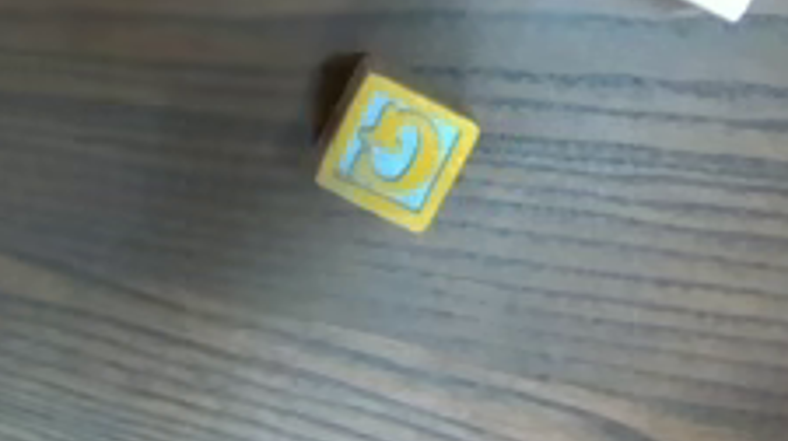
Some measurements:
**Question:** is the yellow cube at x=404, y=138 thinner than 5 centimetres across
**Answer:** Yep

**Question:** How far away does the yellow cube at x=404, y=138 sit from the point where this was shot?
**Answer:** 27 centimetres

